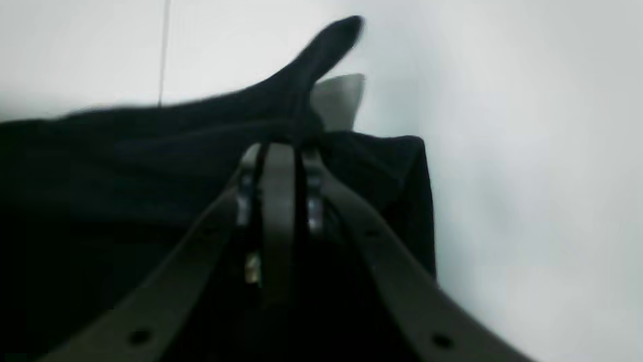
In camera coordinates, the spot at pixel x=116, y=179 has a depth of eighteen centimetres.
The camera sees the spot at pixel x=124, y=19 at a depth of twenty-two centimetres.
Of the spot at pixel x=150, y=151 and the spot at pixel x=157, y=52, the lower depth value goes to the spot at pixel x=150, y=151.
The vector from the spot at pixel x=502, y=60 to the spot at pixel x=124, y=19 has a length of twenty-one centimetres.
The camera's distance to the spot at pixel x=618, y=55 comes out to twenty centimetres.
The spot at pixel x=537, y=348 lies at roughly nineteen centimetres from the camera.
